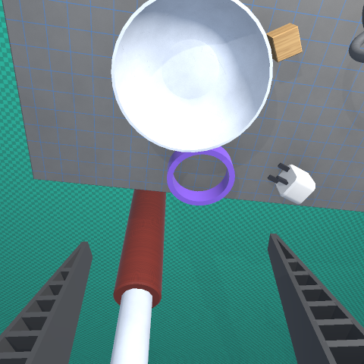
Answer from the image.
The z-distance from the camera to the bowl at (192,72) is 13.3 inches.
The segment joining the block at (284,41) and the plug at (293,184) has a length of 6.8 inches.
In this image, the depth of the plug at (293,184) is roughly 15.2 inches.
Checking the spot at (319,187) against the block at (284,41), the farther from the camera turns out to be the spot at (319,187).
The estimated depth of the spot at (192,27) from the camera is 12.2 inches.
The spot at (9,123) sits 45.1 inches from the camera.
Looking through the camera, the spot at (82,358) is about 87.4 inches away.
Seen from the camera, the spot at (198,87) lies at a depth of 13.7 inches.
